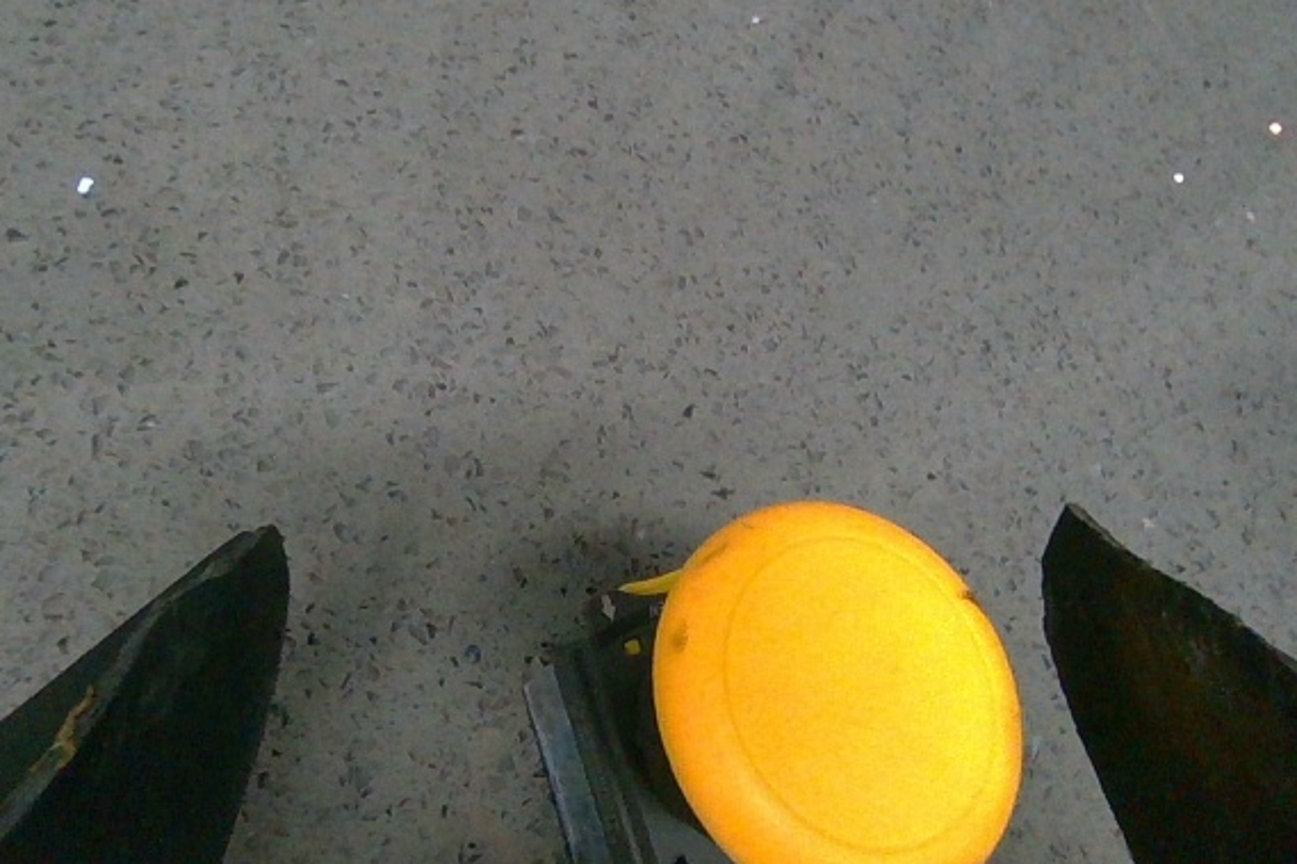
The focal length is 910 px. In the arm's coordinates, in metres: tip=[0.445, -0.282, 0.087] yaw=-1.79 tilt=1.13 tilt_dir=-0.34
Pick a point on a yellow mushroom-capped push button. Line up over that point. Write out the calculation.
Yellow mushroom-capped push button: at (842, 698)
Going straight down, the gripper lands at: (537, 658)
Error right in the picture ≈ 0.013 m
Error up in the picture ≈ -0.021 m
Picture right, in the arm's axes = (cos(yaw), sin(yaw)) = (cos(-1.79), sin(-1.79)) = (-0.217, -0.976)
Picture up, in the arm's axes = (-sin(yaw), cos(yaw)) = (0.976, -0.217)
Move = error right × picture right + error up × picture up = 0.013 × (-0.217, -0.976) + (-0.021) × (0.976, -0.217) = (-0.023, -0.008) m
New position = tip + move = (0.445, -0.282) + (-0.023, -0.008) = (0.422, -0.290) m
Distance to move = √((-0.023)² + (-0.008)²) = 0.024 m
Lined up before moving (within 0.02 m)? 0.024 ≥ 0.02, so no
